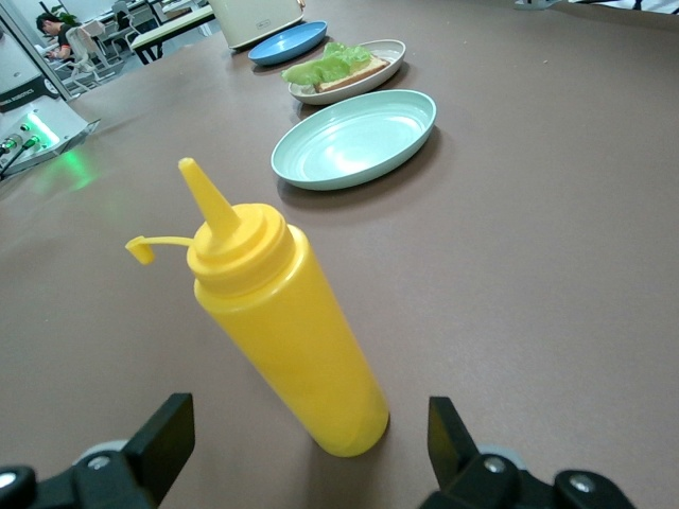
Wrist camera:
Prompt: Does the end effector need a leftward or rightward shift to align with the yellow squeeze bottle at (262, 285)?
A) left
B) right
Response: A)

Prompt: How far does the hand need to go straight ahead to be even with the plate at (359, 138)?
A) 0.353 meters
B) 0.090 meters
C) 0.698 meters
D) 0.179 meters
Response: A)

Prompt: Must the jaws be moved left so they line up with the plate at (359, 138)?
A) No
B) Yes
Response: A)

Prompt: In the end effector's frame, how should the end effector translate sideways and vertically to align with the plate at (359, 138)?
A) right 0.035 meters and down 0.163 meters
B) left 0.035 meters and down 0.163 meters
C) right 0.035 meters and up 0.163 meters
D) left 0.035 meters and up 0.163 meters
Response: C)

